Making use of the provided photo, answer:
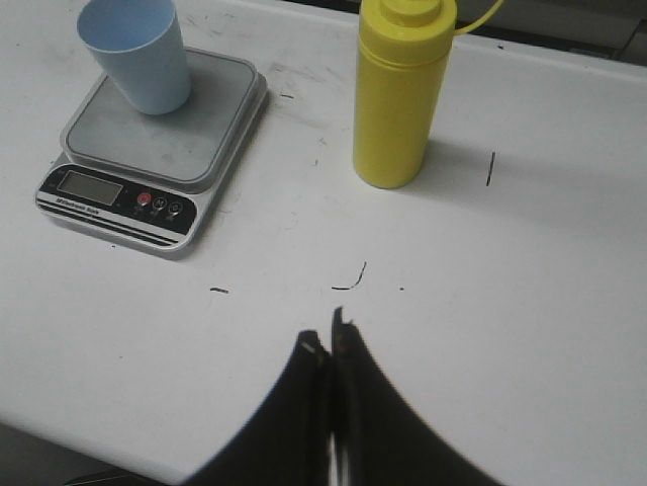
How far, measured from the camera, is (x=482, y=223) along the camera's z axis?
42.9 centimetres

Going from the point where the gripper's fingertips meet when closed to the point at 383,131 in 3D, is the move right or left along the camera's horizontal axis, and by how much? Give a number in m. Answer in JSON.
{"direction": "right", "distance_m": 0.045}

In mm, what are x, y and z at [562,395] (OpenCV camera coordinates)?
(173, 117, 359)

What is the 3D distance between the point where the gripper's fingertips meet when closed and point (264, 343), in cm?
27.8

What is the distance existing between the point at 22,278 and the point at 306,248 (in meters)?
0.236

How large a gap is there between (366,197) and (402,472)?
1.272 feet

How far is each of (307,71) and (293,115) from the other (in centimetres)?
6.0

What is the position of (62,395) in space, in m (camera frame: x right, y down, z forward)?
(-0.190, 0.121, 0.370)

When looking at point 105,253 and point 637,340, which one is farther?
point 105,253

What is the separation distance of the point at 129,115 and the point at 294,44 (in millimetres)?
195

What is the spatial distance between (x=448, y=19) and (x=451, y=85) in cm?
20.1

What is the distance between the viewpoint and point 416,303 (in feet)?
1.300

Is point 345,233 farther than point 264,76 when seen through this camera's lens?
No

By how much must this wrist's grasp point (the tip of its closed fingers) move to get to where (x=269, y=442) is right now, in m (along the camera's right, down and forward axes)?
(-0.010, -0.002, -0.047)

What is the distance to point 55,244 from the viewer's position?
42.9cm

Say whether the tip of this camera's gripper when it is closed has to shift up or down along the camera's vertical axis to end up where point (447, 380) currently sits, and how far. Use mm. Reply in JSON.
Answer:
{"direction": "down", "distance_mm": 77}

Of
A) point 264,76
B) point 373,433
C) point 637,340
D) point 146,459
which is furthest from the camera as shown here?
point 264,76

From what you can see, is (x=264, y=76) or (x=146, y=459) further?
(x=264, y=76)

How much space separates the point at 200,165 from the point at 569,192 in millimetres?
321

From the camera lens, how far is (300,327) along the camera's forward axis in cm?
39.0

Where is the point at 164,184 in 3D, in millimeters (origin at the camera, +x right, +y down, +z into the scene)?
(-134, -40, 428)

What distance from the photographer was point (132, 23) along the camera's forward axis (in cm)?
41.4

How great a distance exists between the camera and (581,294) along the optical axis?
395 mm

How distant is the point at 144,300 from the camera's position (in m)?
0.404

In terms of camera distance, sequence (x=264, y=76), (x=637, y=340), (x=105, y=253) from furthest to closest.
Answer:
(x=264, y=76) → (x=105, y=253) → (x=637, y=340)

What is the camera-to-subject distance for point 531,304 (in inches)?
15.46

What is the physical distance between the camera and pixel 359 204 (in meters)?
0.441
